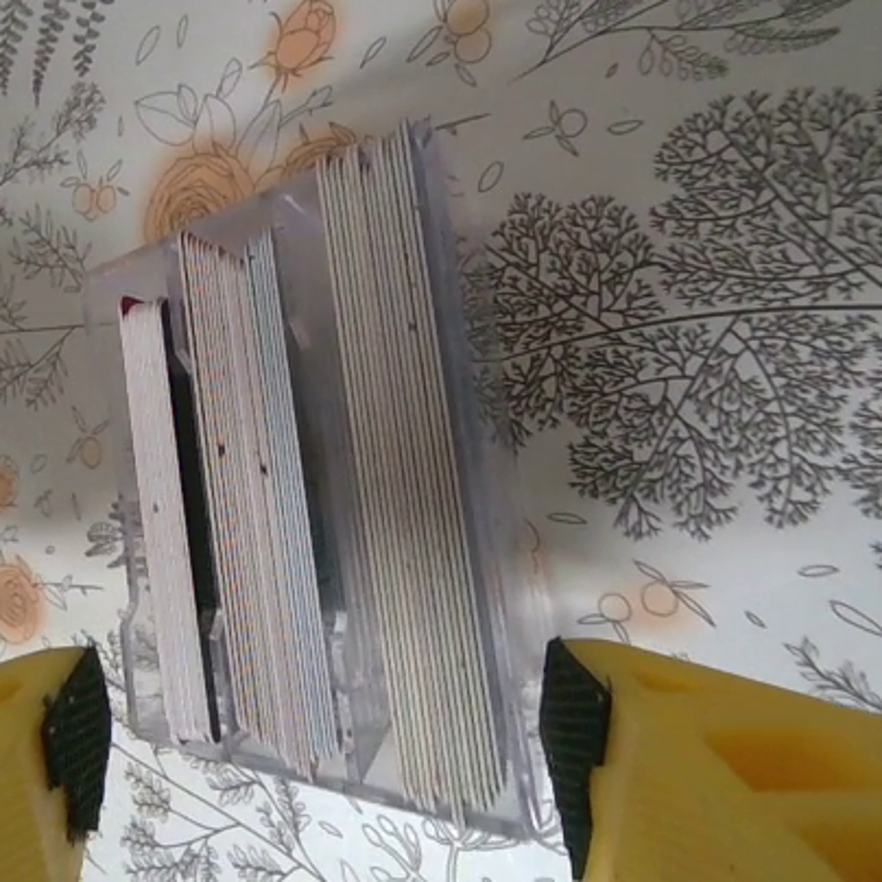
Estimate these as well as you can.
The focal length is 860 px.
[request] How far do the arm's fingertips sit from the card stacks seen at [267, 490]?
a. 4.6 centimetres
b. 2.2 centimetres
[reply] a
